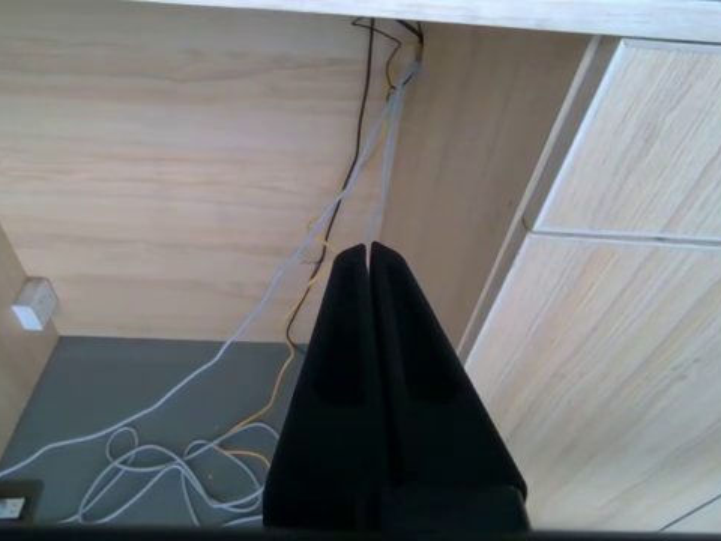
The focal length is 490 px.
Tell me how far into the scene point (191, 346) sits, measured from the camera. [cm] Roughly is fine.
112 centimeters
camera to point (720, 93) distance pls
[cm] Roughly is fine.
30 centimeters
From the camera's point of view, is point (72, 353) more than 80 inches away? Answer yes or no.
No
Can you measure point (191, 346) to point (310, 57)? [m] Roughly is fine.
0.71 meters
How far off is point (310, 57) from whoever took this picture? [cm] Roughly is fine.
71 centimeters
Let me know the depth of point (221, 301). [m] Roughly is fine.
1.07 meters
